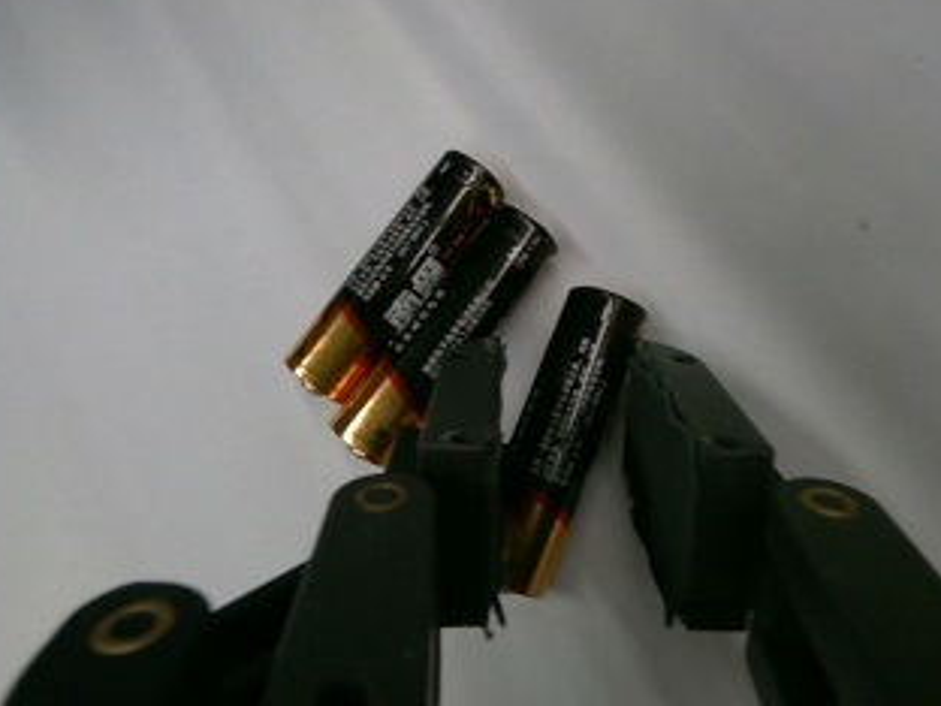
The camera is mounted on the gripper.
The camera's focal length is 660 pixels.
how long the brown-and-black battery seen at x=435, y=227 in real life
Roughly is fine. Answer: 49 millimeters.
